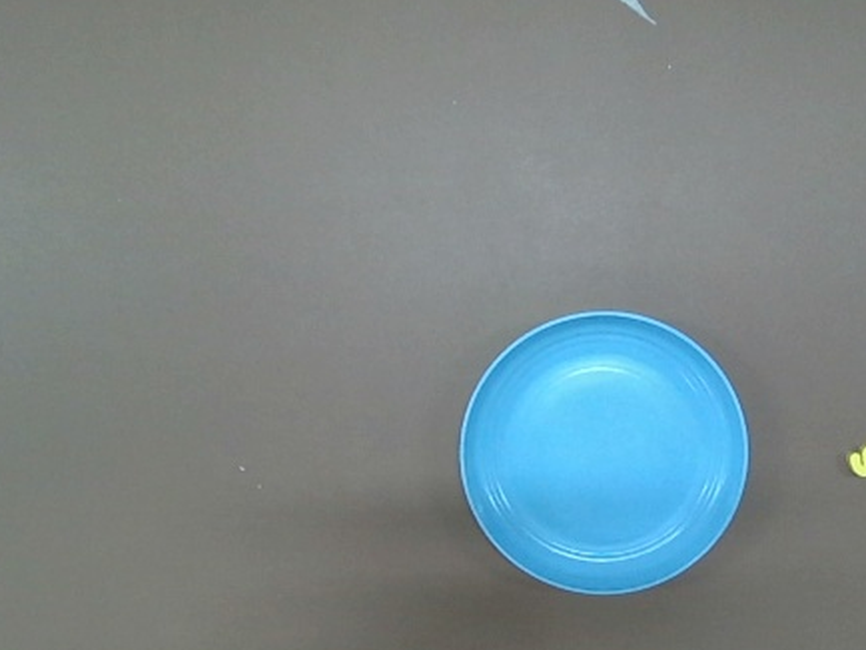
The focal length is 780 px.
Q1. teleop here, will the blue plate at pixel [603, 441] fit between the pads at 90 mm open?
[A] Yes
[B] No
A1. [B]

